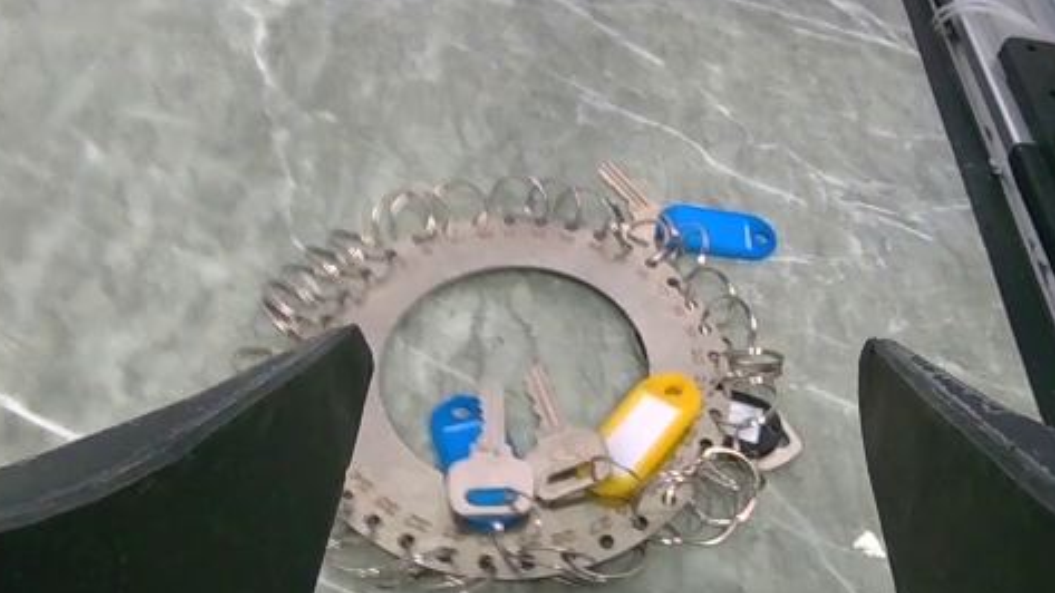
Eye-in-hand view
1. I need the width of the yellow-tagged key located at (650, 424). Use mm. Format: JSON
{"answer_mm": 22}
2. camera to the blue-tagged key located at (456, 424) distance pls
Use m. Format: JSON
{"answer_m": 0.270}
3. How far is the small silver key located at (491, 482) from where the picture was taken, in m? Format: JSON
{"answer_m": 0.255}
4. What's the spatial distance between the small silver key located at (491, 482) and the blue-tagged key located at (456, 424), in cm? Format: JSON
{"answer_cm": 2.5}
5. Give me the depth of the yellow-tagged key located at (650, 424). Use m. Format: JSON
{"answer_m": 0.269}
